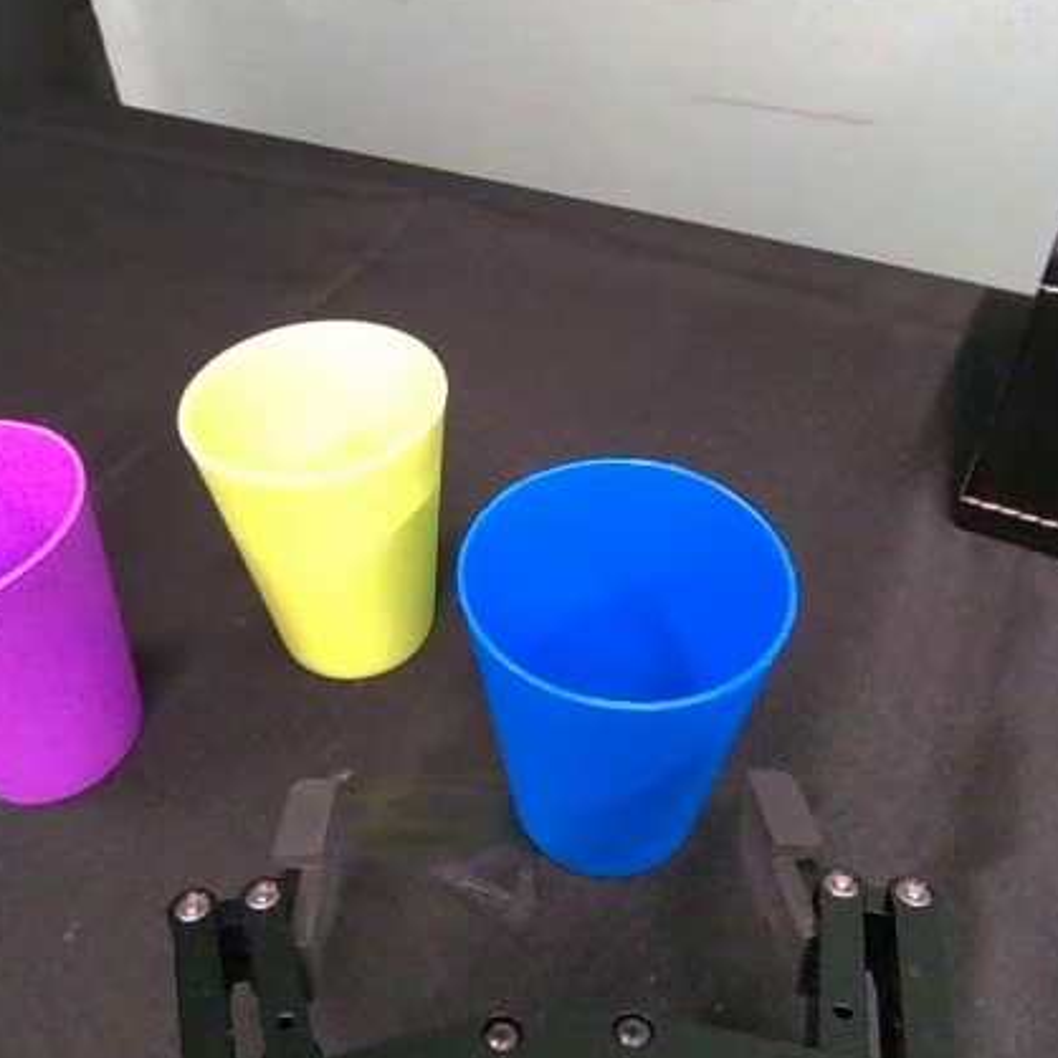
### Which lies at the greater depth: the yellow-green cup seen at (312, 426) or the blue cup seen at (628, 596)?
My answer is the yellow-green cup.

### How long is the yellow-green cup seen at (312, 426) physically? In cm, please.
Maybe 9.1 cm.

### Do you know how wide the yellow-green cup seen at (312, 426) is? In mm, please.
55 mm, roughly.

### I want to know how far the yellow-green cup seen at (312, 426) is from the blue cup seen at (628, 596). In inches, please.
3.9 in

